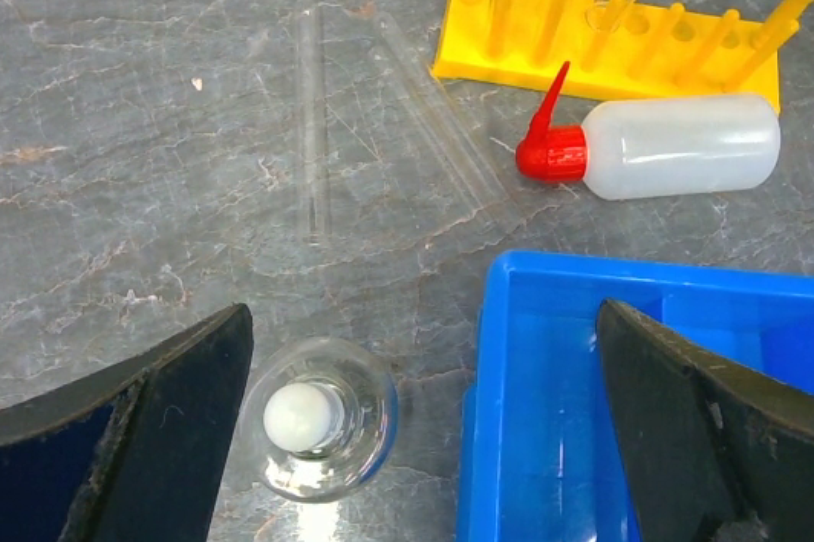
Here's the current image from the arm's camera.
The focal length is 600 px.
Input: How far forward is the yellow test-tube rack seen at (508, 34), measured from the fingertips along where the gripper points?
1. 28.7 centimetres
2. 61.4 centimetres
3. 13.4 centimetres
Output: 1
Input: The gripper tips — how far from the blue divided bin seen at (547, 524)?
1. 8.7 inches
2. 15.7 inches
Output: 1
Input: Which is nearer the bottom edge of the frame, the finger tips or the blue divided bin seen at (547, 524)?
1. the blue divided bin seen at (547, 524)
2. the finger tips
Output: 1
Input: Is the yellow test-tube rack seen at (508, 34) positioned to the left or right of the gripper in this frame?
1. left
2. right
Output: 2
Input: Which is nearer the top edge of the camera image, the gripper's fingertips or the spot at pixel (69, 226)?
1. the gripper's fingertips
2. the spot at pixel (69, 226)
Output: 2
